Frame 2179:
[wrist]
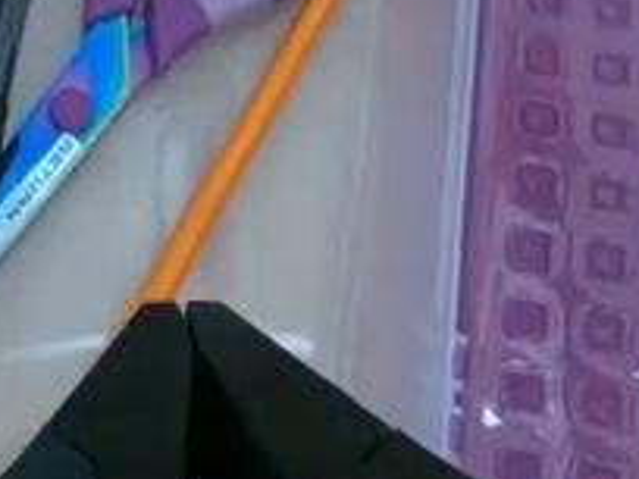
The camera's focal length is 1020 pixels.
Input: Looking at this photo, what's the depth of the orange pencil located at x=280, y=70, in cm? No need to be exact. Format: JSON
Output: {"estimate_cm": 24}
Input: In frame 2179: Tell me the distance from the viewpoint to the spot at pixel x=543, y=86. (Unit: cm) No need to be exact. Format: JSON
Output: {"estimate_cm": 27}
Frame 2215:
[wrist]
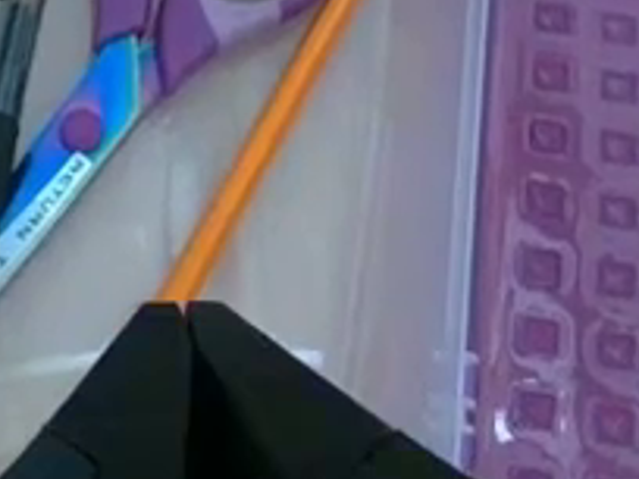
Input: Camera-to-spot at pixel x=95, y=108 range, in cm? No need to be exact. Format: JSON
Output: {"estimate_cm": 22}
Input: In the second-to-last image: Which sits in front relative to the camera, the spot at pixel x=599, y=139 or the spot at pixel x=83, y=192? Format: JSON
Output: {"estimate": "spot at pixel x=83, y=192"}
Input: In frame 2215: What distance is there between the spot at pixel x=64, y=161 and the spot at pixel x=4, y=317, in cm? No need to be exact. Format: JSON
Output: {"estimate_cm": 4}
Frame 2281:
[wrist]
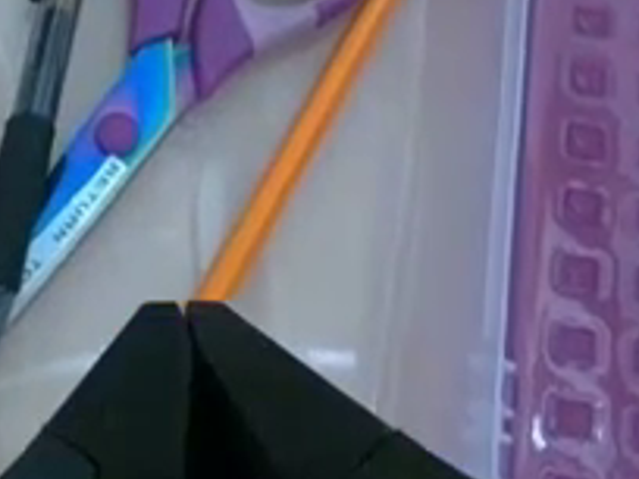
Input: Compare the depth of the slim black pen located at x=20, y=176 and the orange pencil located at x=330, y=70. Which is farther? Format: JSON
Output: {"estimate": "orange pencil"}
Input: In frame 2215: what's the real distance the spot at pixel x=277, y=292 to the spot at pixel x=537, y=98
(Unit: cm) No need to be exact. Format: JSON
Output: {"estimate_cm": 9}
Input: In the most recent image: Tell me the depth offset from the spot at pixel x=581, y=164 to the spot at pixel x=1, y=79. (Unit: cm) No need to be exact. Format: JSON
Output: {"estimate_cm": -4}
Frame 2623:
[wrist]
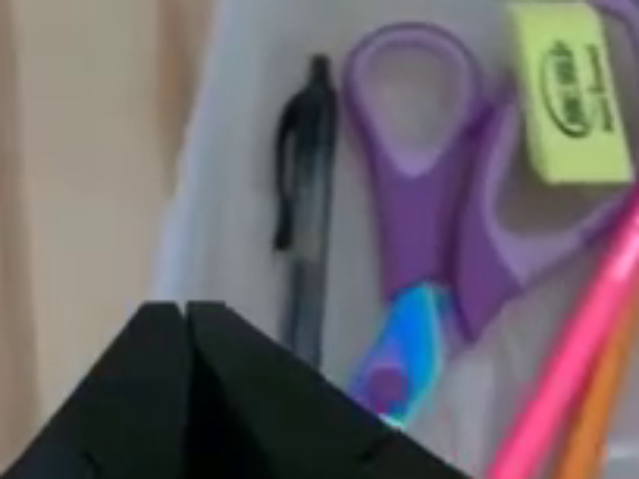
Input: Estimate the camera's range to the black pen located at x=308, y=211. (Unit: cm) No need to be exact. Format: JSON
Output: {"estimate_cm": 25}
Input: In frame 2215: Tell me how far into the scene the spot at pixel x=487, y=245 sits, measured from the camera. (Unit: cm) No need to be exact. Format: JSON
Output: {"estimate_cm": 25}
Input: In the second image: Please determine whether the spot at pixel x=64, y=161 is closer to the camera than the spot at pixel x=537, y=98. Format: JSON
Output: {"estimate": true}
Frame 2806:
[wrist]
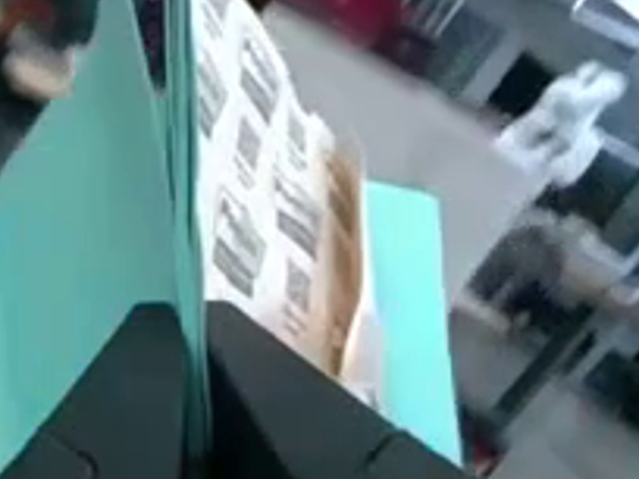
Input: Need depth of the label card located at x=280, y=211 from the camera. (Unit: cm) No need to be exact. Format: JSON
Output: {"estimate_cm": 13}
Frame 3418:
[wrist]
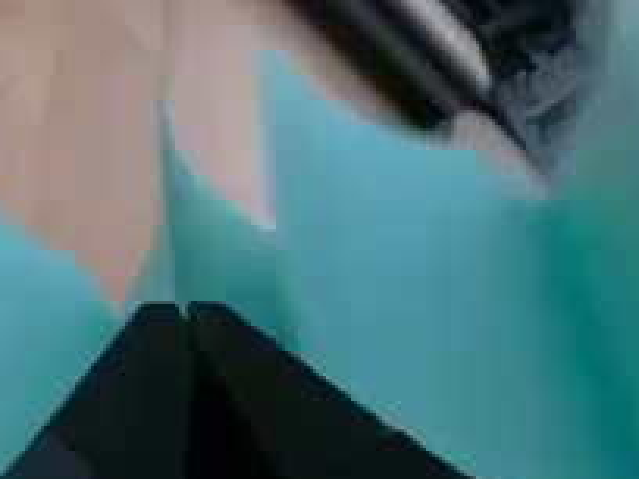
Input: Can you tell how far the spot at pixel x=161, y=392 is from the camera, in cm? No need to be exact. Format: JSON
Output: {"estimate_cm": 8}
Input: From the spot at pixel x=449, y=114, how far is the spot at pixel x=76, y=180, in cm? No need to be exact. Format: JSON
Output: {"estimate_cm": 30}
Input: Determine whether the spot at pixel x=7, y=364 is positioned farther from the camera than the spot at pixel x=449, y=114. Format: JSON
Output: {"estimate": false}
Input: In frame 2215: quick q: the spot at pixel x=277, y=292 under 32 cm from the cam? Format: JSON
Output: {"estimate": true}
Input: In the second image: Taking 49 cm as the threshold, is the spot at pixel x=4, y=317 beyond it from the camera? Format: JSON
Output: {"estimate": false}
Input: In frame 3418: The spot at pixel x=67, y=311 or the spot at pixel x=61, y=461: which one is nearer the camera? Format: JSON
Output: {"estimate": "spot at pixel x=61, y=461"}
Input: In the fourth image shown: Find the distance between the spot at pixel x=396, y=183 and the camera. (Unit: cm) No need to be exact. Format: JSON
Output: {"estimate_cm": 25}
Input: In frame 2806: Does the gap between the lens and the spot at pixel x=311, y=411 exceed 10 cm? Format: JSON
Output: {"estimate": false}
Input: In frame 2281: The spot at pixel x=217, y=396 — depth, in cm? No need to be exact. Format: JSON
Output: {"estimate_cm": 9}
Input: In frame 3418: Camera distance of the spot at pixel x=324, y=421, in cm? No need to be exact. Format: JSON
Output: {"estimate_cm": 8}
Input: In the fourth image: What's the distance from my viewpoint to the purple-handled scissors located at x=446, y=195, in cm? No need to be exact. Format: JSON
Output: {"estimate_cm": 25}
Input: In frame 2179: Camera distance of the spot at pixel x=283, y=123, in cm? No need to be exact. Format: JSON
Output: {"estimate_cm": 24}
